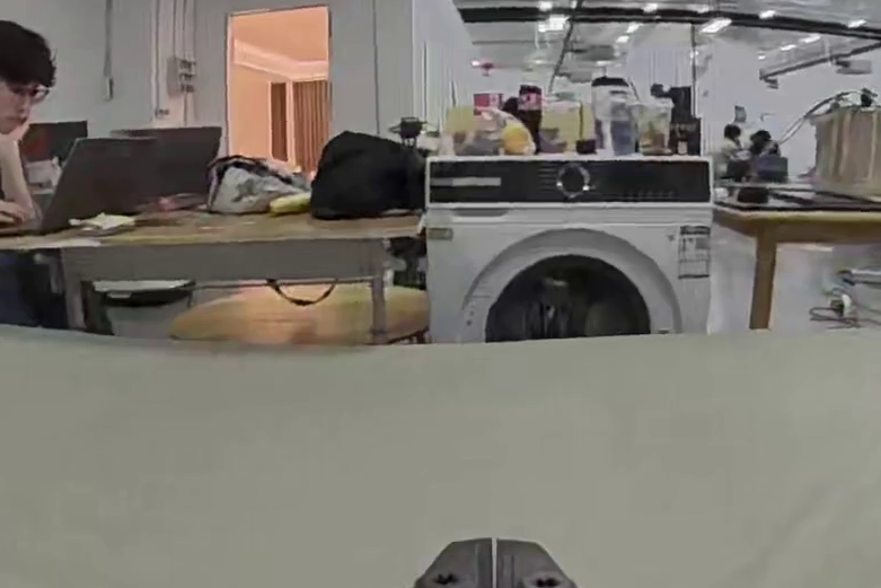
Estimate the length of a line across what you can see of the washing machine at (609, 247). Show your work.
Real span ≈ 57.7 cm
Edge pixels: (427, 249), (710, 246)
Span in pixels = sqrt((710 - 427)^2 + (249 - 246)^2) = 283 px
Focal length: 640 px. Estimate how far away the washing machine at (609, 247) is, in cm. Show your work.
Depth = focal length * real span / span in pixels = 640 * 57.7 / 283 = 130.5 cm
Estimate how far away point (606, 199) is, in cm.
125.3
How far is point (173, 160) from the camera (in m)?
1.423
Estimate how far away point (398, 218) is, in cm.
120.0
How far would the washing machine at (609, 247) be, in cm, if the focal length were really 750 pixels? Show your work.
Depth = focal length * real span / span in pixels = 750 * 57.7 / 283 = 152.9 cm
